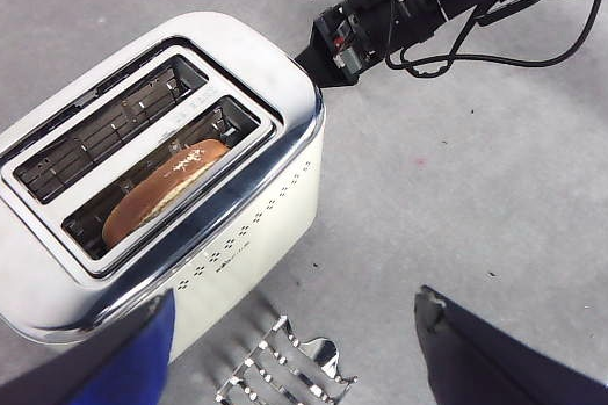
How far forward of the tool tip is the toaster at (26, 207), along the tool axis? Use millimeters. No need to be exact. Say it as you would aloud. One hundred ninety-three millimetres.
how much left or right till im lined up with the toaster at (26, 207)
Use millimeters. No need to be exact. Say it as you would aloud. One hundred sixty-nine millimetres left.
